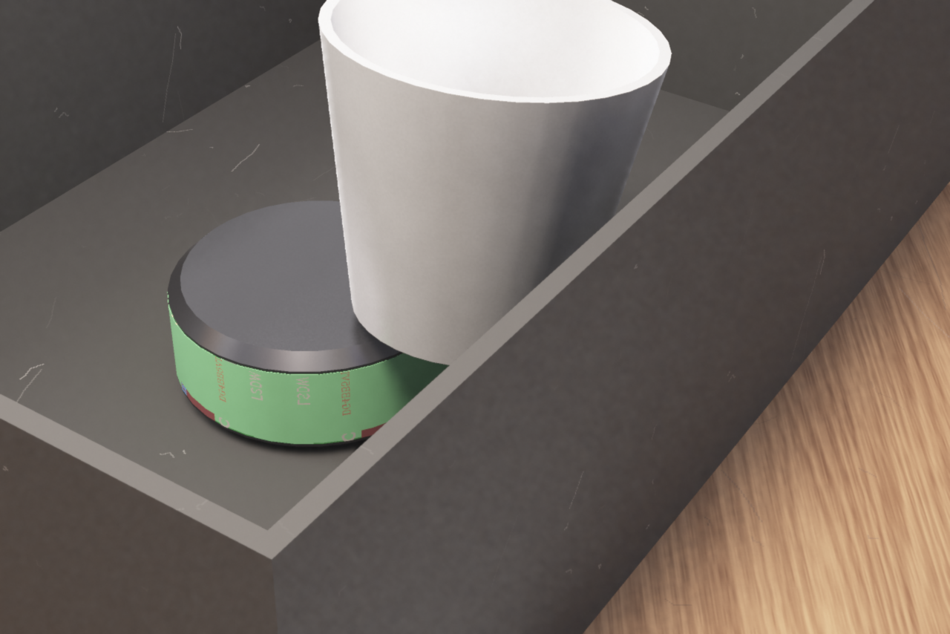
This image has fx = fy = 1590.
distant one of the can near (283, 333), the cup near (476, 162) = The can.
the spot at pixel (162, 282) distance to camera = 0.52 meters.
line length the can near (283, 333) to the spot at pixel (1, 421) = 0.16 meters.
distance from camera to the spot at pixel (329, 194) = 0.57 meters.
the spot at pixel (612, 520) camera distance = 0.40 meters.
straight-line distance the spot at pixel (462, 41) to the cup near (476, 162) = 0.08 meters.
